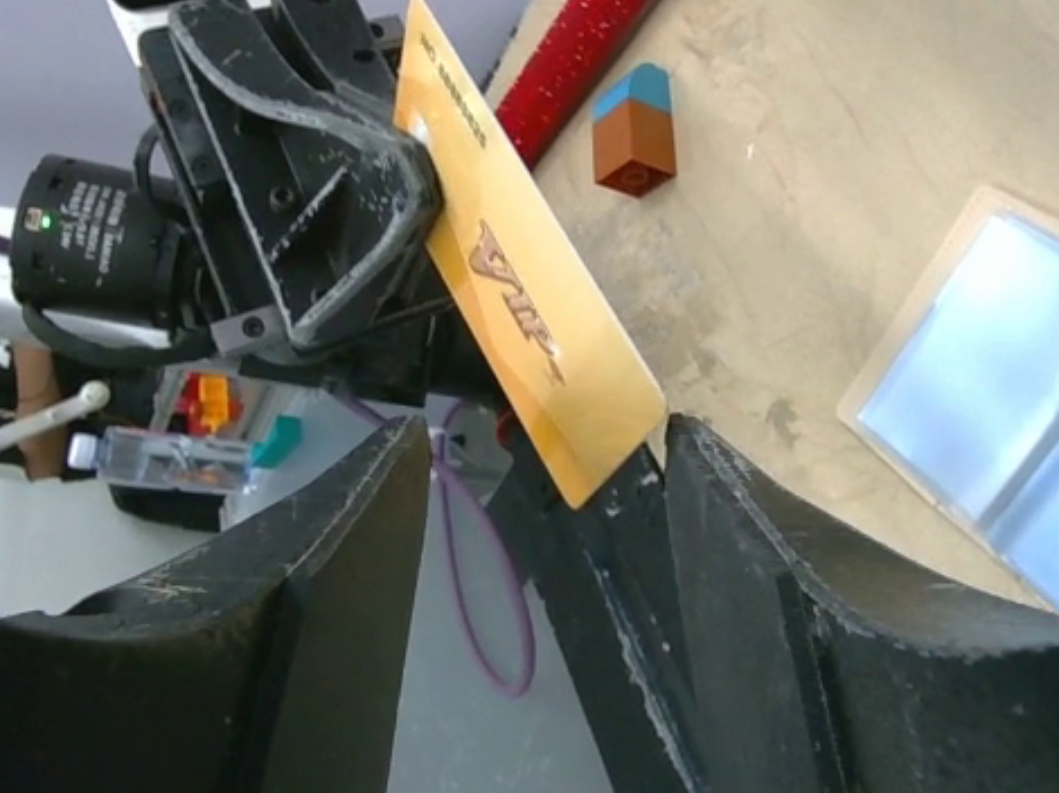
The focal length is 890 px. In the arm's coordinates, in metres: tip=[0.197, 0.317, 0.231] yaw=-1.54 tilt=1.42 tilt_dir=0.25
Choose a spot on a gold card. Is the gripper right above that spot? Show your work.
Gold card: at (580, 384)
Where the gripper would land: (572, 442)
Gap right in the image ≈ 0.010 m
Gap up in the image ≈ 0.006 m
Image right, in the arm's axes = (cos(yaw), sin(yaw)) = (cos(-1.54), sin(-1.54)) = (0.031, -1.000)
Image up, in the arm's axes = (-sin(yaw), cos(yaw)) = (1.000, 0.031)
Move = gap right · image right + gap up · image up = 0.010 · (0.031, -1.000) + 0.006 · (1.000, 0.031) = (0.006, -0.010) m
New position = tip + move = (0.197, 0.317) + (0.006, -0.010) = (0.203, 0.307) m
Distance to move = √(0.006² + (-0.010)²) = 0.012 m
Lined up (within 0.02 m)? 0.012 < 0.02, so yes
